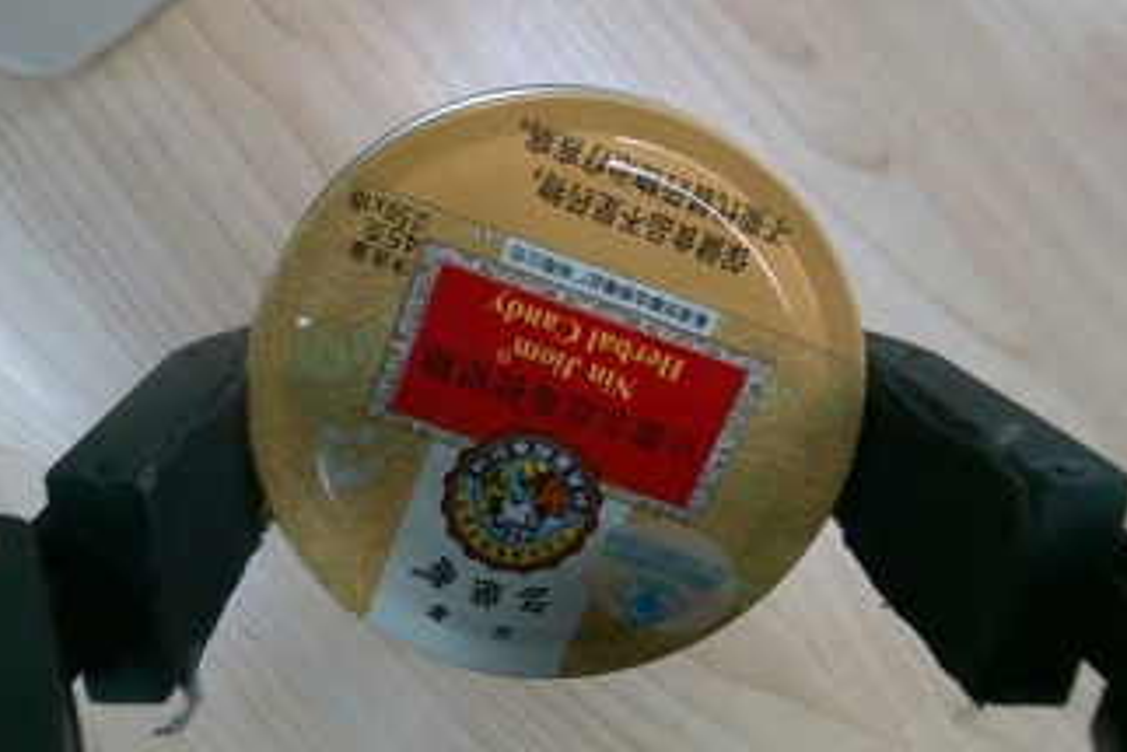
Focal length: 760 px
- With the gripper opened to 8.6 cm, will the round gold candy tin seen at (558, 341) fit between the fingers?
= Yes
- I'd like the distance from the camera to the round gold candy tin seen at (558, 341). [cm] Leave out the unit.
= 8.0
